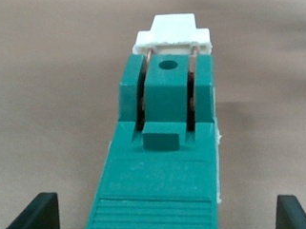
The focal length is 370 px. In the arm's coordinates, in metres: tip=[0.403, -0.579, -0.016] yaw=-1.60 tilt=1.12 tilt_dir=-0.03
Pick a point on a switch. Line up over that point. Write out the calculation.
Switch: at (164, 167)
Going straight down, the gripper lands at: (167, 215)
Gap right in the image ≈ 0.001 m
Gap up in the image ≈ -0.010 m (as if seen from straight overhead; perspective puts the point's pixel above the landing spot)
Image right, in the arm's axes = (cos(yaw), sin(yaw)) = (cos(-1.60), sin(-1.60)) = (-0.029, -1.000)
Image up, in the arm's axes = (-sin(yaw), cos(yaw)) = (1.000, -0.029)
Move = gap right · image right + gap up · image up = 0.001 · (-0.029, -1.000) + (-0.010) · (1.000, -0.029) = (-0.010, -0.001) m
Goal = tip + move = (0.403, -0.579) + (-0.010, -0.001) = (0.393, -0.580) m
Distance to move = √((-0.010)² + (-0.001)²) = 0.010 m
Lined up to begin with (within 0.02 m)? 0.010 < 0.02, so yes
